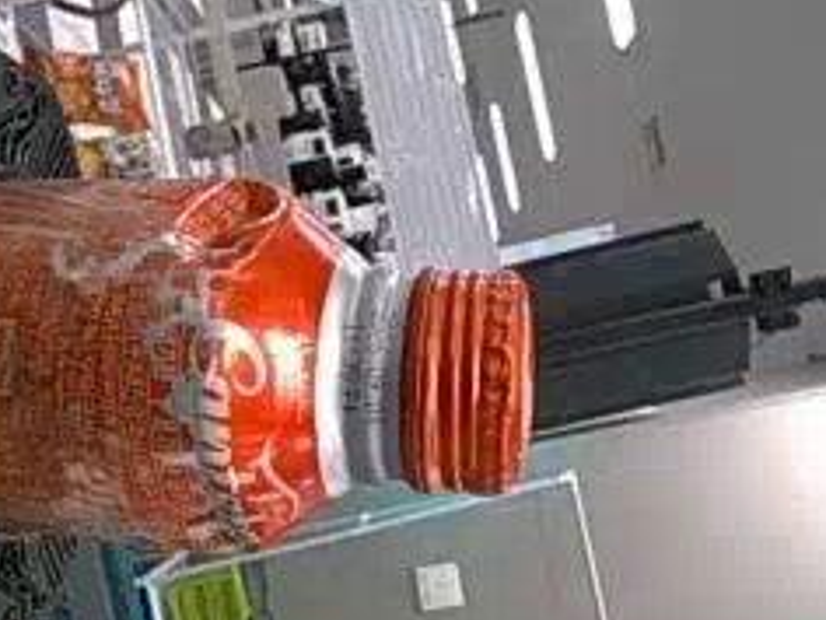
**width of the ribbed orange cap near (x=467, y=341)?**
0.022 metres

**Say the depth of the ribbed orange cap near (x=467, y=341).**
0.130 metres

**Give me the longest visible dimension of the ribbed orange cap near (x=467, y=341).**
0.040 metres

